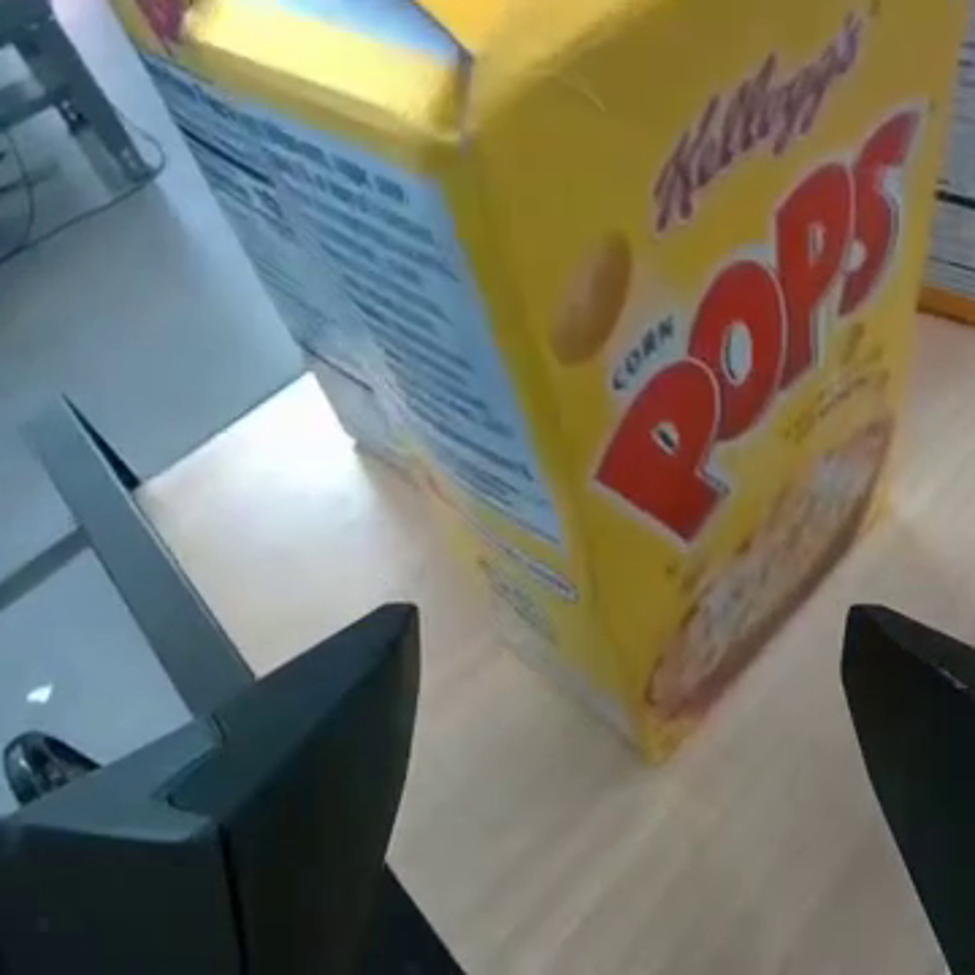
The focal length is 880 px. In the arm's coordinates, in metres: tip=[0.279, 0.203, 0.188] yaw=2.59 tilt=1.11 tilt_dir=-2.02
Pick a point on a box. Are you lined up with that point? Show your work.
Box: at (597, 188)
Going straight down, the gripper lands at: (688, 808)
Offset right in the image ≈ 0.005 m, ignoring height (the point only appears left of the landing spot because of the viewpoint)
Offset up in the image ≈ 0.011 m
Image right, in the arm's axes = (cos(yaw), sin(yaw)) = (cos(2.59), sin(2.59)) = (-0.852, 0.524)
Image up, in the arm's axes = (-sin(yaw), cos(yaw)) = (-0.524, -0.852)
Move = offset right · image right + offset up · image up = 0.005 · (-0.852, 0.524) + 0.011 · (-0.524, -0.852) = (-0.010, -0.007) m
Target = tip + move = (0.279, 0.203) + (-0.010, -0.007) = (0.269, 0.196) m
Length of the move = √((-0.010)² + (-0.007)²) = 0.012 m
Lined up (within 0.02 m)? 0.012 < 0.02, so yes
